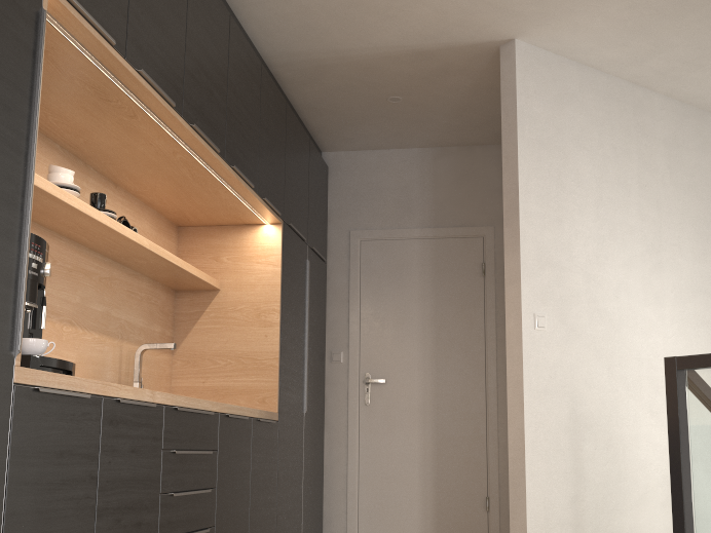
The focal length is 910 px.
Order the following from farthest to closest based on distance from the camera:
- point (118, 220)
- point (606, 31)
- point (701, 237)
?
point (701, 237), point (606, 31), point (118, 220)

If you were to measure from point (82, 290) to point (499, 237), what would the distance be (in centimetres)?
299

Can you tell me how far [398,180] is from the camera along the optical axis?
6224 millimetres

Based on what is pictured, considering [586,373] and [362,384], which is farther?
[362,384]

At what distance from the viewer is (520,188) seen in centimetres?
444

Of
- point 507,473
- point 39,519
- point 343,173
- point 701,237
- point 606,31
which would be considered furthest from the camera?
point 343,173

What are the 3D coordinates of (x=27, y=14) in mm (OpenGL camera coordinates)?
(-850, 652, -2394)

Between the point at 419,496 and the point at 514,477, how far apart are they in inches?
65.5

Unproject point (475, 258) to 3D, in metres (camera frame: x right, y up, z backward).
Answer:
(0.79, 0.05, -6.03)

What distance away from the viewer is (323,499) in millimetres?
5861

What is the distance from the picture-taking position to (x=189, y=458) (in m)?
3.47

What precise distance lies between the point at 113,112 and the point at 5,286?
1.31 metres

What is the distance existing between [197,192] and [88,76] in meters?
1.38

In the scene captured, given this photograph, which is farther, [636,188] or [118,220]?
[636,188]

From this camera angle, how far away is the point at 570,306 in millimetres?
4522

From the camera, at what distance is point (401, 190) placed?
6.20 meters

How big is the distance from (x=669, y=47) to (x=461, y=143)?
5.71 feet

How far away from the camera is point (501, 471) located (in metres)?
5.72

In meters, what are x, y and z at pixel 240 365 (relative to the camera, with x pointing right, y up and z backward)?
(-0.61, -0.53, -4.87)

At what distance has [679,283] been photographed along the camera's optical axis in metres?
5.08

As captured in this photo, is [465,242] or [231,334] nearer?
[231,334]

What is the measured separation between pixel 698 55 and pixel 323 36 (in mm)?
1964

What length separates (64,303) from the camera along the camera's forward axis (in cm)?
377
